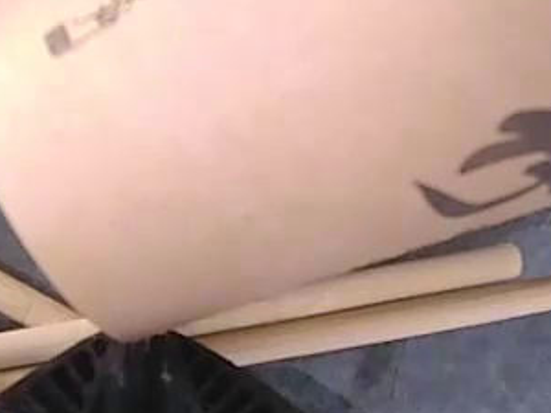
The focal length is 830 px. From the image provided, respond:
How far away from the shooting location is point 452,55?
0.08 meters

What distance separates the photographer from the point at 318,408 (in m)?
0.14

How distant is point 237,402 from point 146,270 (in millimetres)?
29

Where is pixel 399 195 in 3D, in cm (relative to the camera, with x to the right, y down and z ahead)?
(1.3, -0.1, 8.6)

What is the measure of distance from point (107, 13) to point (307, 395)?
0.254ft

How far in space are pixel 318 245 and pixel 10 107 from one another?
0.04 metres

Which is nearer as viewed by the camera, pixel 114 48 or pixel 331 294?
pixel 114 48

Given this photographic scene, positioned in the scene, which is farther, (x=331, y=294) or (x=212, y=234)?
(x=331, y=294)

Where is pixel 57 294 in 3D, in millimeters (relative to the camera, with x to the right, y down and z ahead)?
(-37, 15, 139)

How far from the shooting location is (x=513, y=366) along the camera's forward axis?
0.14m

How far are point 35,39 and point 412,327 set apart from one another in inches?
3.01

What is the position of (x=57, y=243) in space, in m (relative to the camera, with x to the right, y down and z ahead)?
(-0.024, 0.004, 0.090)

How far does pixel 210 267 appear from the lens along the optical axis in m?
0.09

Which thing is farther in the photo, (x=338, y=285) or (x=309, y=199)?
(x=338, y=285)

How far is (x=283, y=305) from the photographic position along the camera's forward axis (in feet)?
0.45

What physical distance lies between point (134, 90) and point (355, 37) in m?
0.02

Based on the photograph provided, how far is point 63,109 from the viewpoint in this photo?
8.4cm

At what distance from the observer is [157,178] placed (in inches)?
3.35

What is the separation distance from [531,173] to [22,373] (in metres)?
0.09

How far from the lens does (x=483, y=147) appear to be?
81 mm

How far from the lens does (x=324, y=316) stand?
0.451ft
